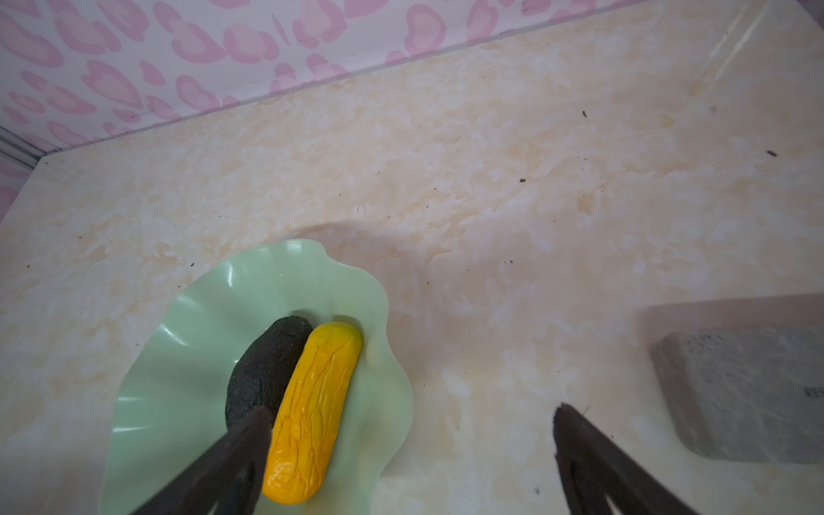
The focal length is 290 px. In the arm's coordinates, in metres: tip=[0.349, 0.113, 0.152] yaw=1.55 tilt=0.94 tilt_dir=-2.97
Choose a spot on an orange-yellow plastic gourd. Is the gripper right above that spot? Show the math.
Orange-yellow plastic gourd: at (304, 433)
Going straight down, the gripper lands at: (454, 412)
Offset right in the picture: about -0.100 m
Offset up in the picture: about -0.011 m
Picture right, in the arm's axes = (cos(yaw), sin(yaw)) = (cos(1.55), sin(1.55)) = (0.021, 1.000)
Picture up, in the arm's axes = (-sin(yaw), cos(yaw)) = (-1.000, 0.021)
Move = offset right * picture right + offset up * picture up = -0.100 * (0.021, 1.000) + (-0.011) * (-1.000, 0.021) = (0.009, -0.100) m
Goal = tip + move = (0.349, 0.113) + (0.009, -0.100) = (0.358, 0.013) m
Length of the move = sqrt(0.009^2 + (-0.100)^2) = 0.100 m
Lined up (within 0.02 m)? 0.100 >= 0.02, so no
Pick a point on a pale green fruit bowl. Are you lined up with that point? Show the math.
Pale green fruit bowl: at (279, 280)
Going straight down, the gripper lands at: (454, 412)
Offset right in the picture: about -0.139 m
Offset up in the picture: about 0.098 m
Picture right, in the arm's axes = (cos(yaw), sin(yaw)) = (cos(1.55), sin(1.55)) = (0.021, 1.000)
Picture up, in the arm's axes = (-sin(yaw), cos(yaw)) = (-1.000, 0.021)
Move = offset right * picture right + offset up * picture up = -0.139 * (0.021, 1.000) + 0.098 * (-1.000, 0.021) = (-0.101, -0.137) m
Goal = tip + move = (0.349, 0.113) + (-0.101, -0.137) = (0.248, -0.024) m
Length of the move = sqrt((-0.101)^2 + (-0.137)^2) = 0.170 m
Lined up (within 0.02 m)? 0.170 >= 0.02, so no
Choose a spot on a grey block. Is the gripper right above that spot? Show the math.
Grey block: at (742, 380)
Going straight down, the gripper lands at: (454, 412)
Offset right in the picture: about 0.168 m
Offset up in the picture: about 0.014 m
Picture right, in the arm's axes = (cos(yaw), sin(yaw)) = (cos(1.55), sin(1.55)) = (0.021, 1.000)
Picture up, in the arm's axes = (-sin(yaw), cos(yaw)) = (-1.000, 0.021)
Move = offset right * picture right + offset up * picture up = 0.168 * (0.021, 1.000) + 0.014 * (-1.000, 0.021) = (-0.010, 0.168) m
Goal = tip + move = (0.349, 0.113) + (-0.010, 0.168) = (0.339, 0.281) m
Length of the move = sqrt((-0.010)^2 + 0.168^2) = 0.168 m
Lined up (within 0.02 m)? 0.168 >= 0.02, so no
